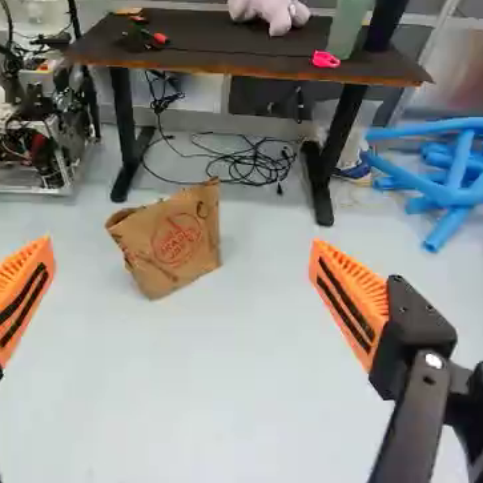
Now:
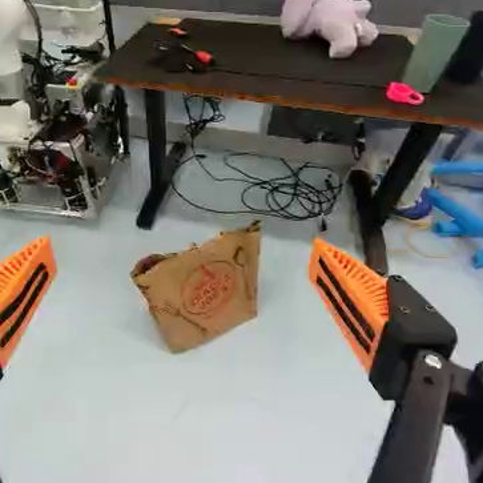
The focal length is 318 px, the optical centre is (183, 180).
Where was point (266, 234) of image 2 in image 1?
[229, 198]
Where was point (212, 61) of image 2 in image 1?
[168, 41]
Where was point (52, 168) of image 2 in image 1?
[28, 149]
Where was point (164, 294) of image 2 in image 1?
[136, 244]
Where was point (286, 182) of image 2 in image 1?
[247, 155]
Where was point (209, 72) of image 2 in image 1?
[166, 50]
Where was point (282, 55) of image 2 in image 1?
[230, 35]
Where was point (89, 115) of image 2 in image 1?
[60, 97]
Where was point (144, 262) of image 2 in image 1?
[116, 215]
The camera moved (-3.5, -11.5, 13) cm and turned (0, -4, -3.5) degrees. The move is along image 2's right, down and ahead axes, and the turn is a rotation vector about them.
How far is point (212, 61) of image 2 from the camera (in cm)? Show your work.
Match in image 1: (168, 41)
Lens distortion: small
With the camera's turn undone = (168, 41) rotated by (0, 4, 3.5) degrees = (199, 41)
Disparity in y = 41 - 61 = -20 px
Pixels from centre = 41 - 180 = -139 px
Depth = (focal length · move down - pixels from centre · move ahead) / disparity = (318 · (-11.5) - (-139) · 13) / (-20) = (-3657 - (-1807)) / (-20) = -1850 / (-20) = 92.5 cm
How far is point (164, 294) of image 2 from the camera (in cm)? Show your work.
Match in image 1: (136, 244)
Lens distortion: small
With the camera's turn undone = (136, 244) rotated by (0, 4, 3.5) degrees = (155, 241)
Disparity in y = 241 - 294 = -53 px
Pixels from centre = 241 - 180 = 61 px
Depth = (focal length · move down - pixels from centre · move ahead) / disparity = (318 · (-11.5) - 61 · 13) / (-53) = (-3657 - 793) / (-53) = -4450 / (-53) = 84.0 cm
